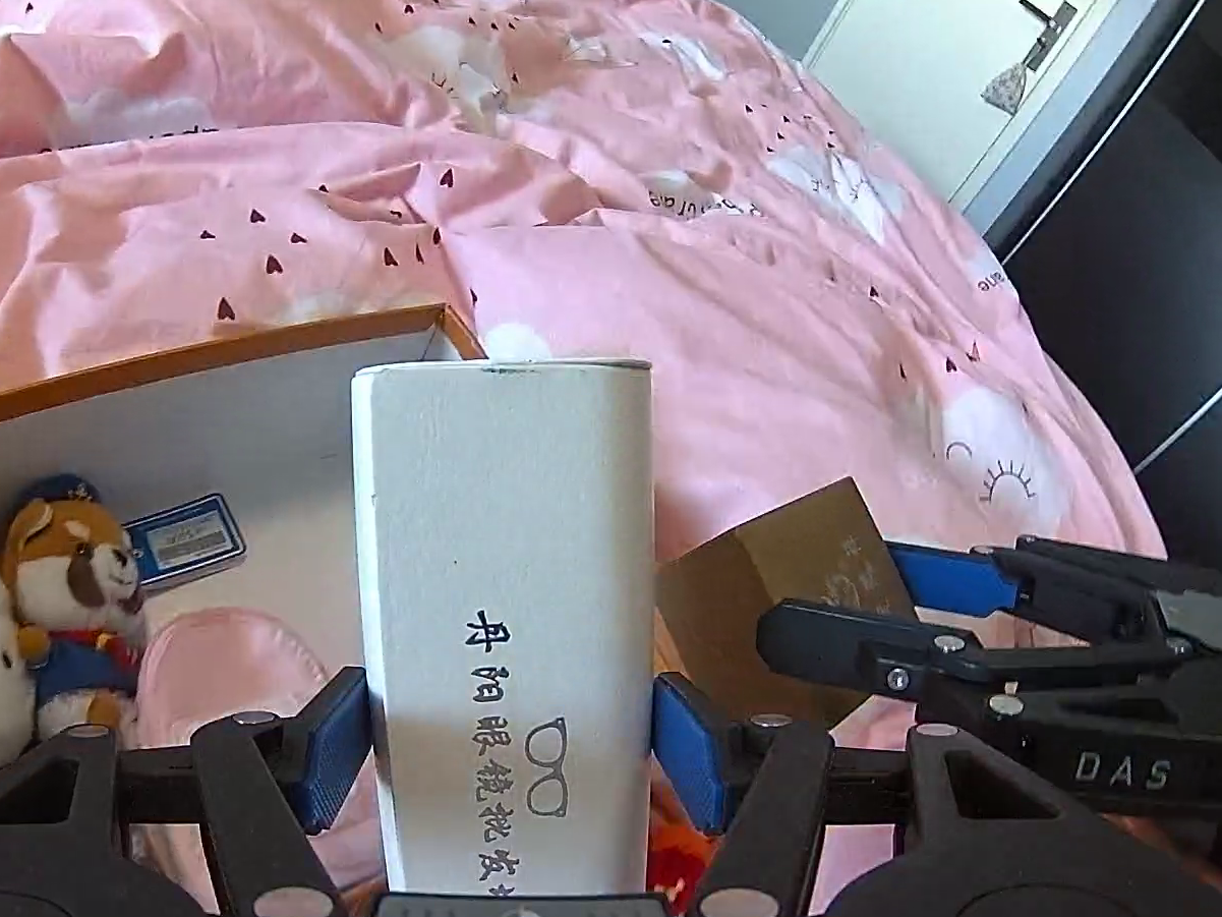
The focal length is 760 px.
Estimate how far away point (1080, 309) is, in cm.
161.1
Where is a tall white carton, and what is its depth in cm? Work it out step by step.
Location: (507, 620)
Opposite edges: (361, 633), (650, 627)
Apparent span = sqrt((650 - 361)^2 + (633 - 627)^2) = 289 px
Actual span: about 4.5 cm
Depth = focal length * actual span / apparent span = 760 * 4.5 / 289 = 11.8 cm
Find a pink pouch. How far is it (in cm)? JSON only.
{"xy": [220, 669], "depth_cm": 27.3}
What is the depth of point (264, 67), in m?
0.509
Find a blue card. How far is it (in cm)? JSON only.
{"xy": [190, 536], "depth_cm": 35.3}
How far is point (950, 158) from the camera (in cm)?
179.4
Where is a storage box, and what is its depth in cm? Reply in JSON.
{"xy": [108, 396], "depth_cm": 27.4}
